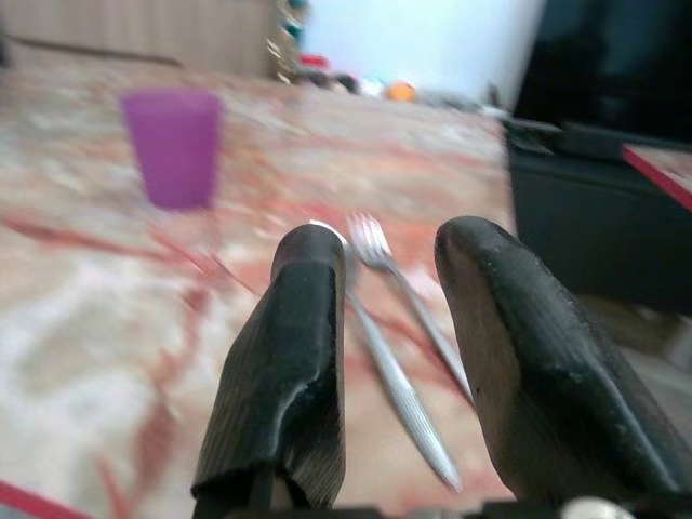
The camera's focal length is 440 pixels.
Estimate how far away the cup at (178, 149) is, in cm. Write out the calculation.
True size ≈ 5.8 cm
Endpoints: (134, 149), (217, 149)
Apparent size = 217 - 134 = 83 px
Depth = focal length * true size / apparent size = 440 * 5.8 / 83 = 30.7 cm
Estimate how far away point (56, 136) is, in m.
0.468
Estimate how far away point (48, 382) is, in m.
0.186
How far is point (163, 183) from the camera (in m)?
0.328
